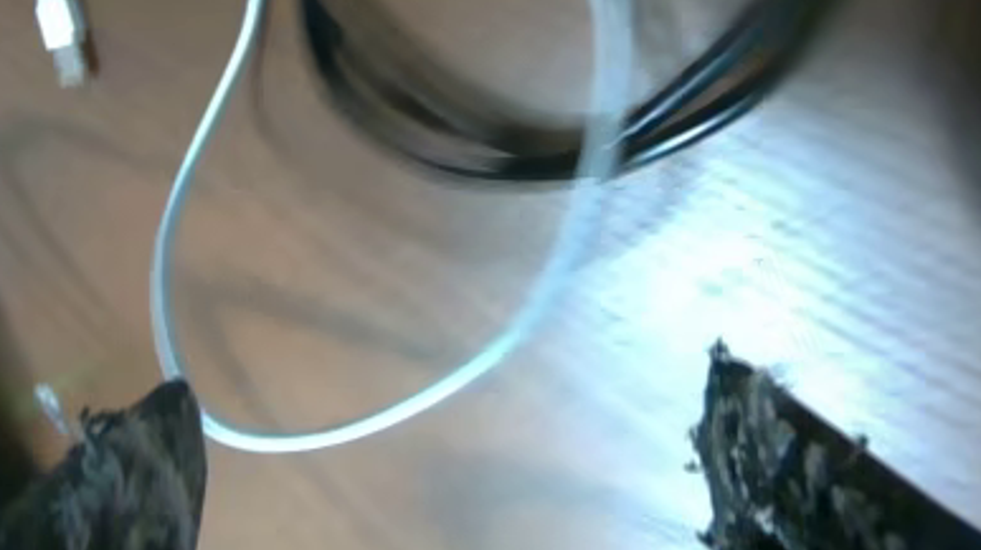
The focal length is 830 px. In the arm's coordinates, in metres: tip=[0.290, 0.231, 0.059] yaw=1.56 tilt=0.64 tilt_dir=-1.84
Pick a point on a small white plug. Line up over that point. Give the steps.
Small white plug: pixel (64, 29)
Spot straight below the gripper: (662, 263)
Offset right in the picture ≈ -0.185 m
Offset up in the picture ≈ 0.029 m
Picture right, in the arm's axes = (cos(yaw), sin(yaw)) = (cos(1.56), sin(1.56)) = (0.011, 1.000)
Picture up, in the arm's axes = (-sin(yaw), cos(yaw)) = (-1.000, 0.011)
Move = offset right · picture right + offset up · picture up = -0.185 · (0.011, 1.000) + 0.029 · (-1.000, 0.011) = (-0.031, -0.185) m
New position = tip + move = (0.290, 0.231) + (-0.031, -0.185) = (0.259, 0.046) m
Length of the move = √((-0.031)² + (-0.185)²) = 0.188 m
Lined up to begin with (within 0.02 m)? 0.188 ≥ 0.02, so no
